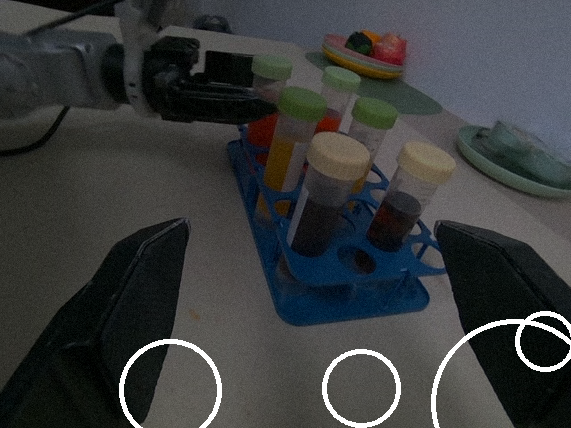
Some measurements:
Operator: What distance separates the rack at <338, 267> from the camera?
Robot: That's 0.222 m.
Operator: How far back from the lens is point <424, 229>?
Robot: 0.290 m.
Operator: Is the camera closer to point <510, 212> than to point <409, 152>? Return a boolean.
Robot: false
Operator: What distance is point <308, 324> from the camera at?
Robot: Somewhere near 0.234 m.
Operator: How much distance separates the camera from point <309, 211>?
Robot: I'd say 0.206 m.
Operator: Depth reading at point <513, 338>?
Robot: It's roughly 0.069 m from the lens.
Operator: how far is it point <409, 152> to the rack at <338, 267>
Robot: 0.084 m or so.
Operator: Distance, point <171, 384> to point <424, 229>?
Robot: ~0.219 m
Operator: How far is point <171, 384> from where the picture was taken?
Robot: Roughly 0.185 m.
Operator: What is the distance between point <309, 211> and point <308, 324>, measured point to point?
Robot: I'd say 0.080 m.
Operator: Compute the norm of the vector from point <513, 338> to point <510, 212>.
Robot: approx 0.444 m
